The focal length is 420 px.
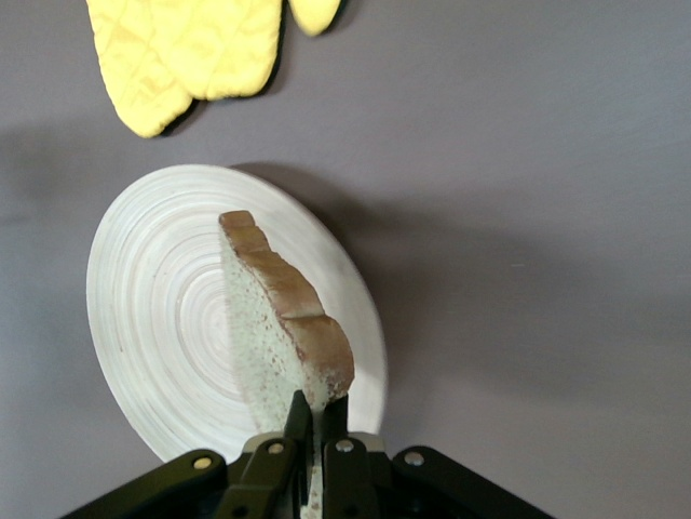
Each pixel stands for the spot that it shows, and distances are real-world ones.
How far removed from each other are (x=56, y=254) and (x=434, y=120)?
0.436 metres

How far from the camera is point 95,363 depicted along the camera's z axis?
0.479m

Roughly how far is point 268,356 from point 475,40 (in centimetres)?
22.6

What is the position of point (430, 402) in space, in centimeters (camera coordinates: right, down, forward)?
(6.4, 11.1, 32.6)

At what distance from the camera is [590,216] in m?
0.256

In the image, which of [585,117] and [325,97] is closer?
[585,117]

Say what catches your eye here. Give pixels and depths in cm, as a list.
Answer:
- bread (283,314): 16.3 cm
- plate (146,293): 38.7 cm

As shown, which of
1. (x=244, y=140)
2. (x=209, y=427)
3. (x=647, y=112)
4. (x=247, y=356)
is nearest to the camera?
(x=247, y=356)

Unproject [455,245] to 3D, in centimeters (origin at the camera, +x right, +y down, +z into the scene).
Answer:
(7.5, -1.1, 29.2)

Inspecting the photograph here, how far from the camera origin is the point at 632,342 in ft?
0.861

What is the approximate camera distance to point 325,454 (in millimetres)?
115

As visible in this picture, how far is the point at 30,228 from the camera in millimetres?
473

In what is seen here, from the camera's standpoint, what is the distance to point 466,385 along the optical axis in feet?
1.022

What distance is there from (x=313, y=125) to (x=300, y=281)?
17.7 centimetres

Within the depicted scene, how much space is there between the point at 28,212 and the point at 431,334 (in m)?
0.465

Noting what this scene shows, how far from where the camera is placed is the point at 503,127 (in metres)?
0.264

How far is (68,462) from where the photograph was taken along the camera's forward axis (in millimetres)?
550

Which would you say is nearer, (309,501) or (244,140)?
(309,501)
